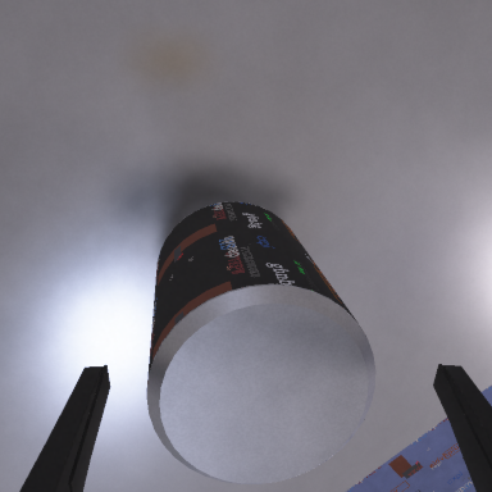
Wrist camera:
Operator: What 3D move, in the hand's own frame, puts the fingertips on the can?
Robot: left by 7 millimetres, up by 11 millimetres, back by 1 millimetre
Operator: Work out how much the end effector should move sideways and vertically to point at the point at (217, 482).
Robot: left by 24 millimetres, down by 160 millimetres
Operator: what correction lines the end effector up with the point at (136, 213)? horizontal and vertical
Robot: left by 59 millimetres, up by 5 millimetres
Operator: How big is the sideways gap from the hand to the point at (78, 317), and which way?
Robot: left by 91 millimetres
